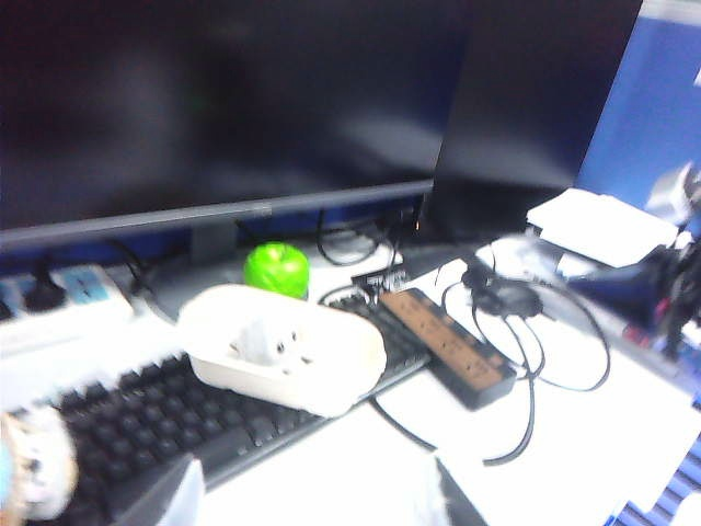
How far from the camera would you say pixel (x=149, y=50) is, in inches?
Its depth is about 16.9 in.
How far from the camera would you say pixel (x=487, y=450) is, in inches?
Its depth is about 19.8 in.
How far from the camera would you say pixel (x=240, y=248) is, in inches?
Its depth is about 29.9 in.
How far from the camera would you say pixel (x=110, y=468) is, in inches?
Its depth is about 14.7 in.
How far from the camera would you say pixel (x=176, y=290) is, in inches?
Its depth is about 24.6 in.
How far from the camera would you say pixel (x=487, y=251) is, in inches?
Its depth is about 35.3 in.
